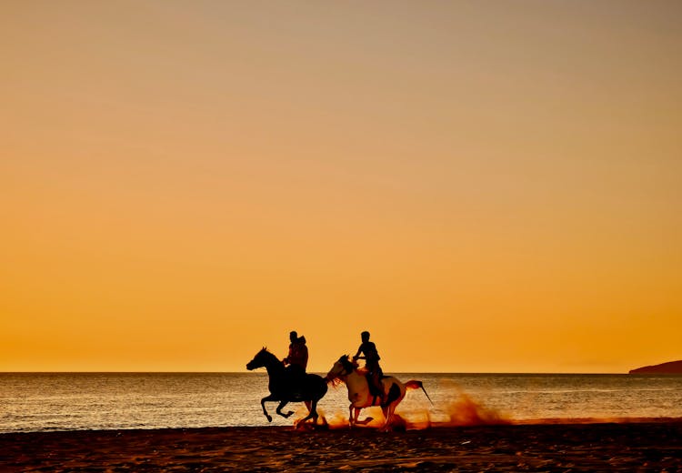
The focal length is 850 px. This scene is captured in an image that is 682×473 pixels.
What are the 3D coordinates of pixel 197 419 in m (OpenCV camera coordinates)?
(-9.67, 12.37, 57.53)

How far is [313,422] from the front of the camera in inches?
1109

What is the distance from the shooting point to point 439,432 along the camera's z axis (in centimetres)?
2555

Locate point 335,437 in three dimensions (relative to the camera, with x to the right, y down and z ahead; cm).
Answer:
(-14, 570, 2422)

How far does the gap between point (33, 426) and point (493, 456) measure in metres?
46.8

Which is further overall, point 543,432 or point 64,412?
point 64,412

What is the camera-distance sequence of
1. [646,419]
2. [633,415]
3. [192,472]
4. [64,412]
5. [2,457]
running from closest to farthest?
[192,472], [2,457], [646,419], [633,415], [64,412]

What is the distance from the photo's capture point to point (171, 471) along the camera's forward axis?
16.5 m

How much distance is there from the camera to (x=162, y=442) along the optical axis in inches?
904

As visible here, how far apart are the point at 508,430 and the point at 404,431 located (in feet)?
10.5

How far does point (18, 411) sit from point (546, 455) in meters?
70.2

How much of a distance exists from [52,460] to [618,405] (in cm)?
6740

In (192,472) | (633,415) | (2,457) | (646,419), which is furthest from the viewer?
(633,415)

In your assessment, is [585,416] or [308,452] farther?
[585,416]

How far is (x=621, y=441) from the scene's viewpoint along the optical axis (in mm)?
20969

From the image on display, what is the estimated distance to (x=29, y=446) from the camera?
22.1m

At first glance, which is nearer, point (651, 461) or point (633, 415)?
point (651, 461)

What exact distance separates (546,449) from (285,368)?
36.1 feet

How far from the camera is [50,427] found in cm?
5525

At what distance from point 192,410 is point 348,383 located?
162 feet

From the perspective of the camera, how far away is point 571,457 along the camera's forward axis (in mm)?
17406

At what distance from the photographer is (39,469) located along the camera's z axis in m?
17.1

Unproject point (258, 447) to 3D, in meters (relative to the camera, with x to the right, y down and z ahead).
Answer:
(-2.03, 5.21, 20.98)
